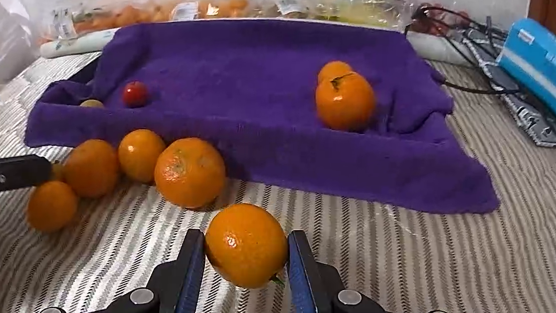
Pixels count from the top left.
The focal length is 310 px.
### From the camera, how far is the soft striped bed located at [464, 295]?
11.8 centimetres.

### I'd like the distance from the camera to the orange.
10.3 centimetres.

### Give me the width of the orange, please.
3.1 centimetres.

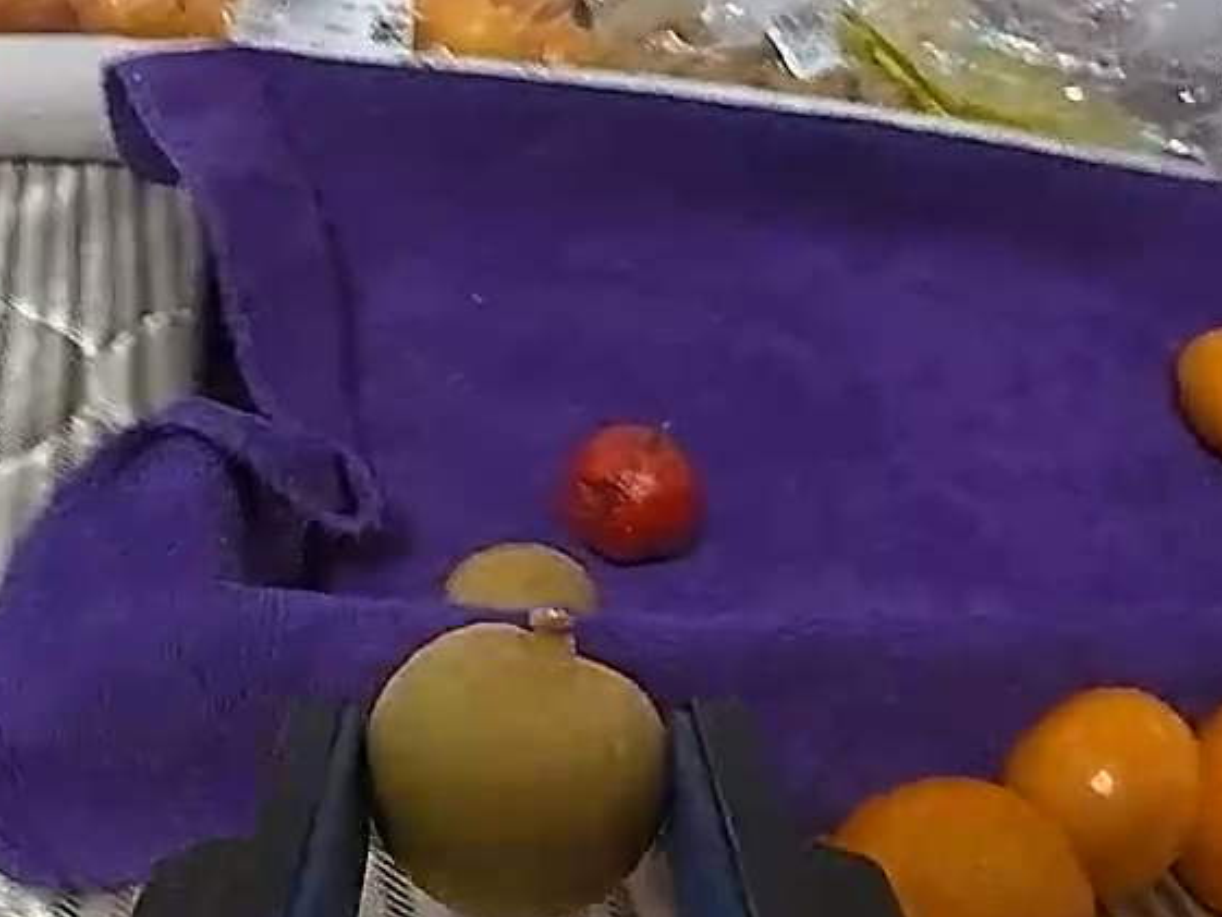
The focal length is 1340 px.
### From the camera, how far is the greenish-brown fruit?
11.1 centimetres.

### Give me the width of the greenish-brown fruit, please.
2.8 centimetres.

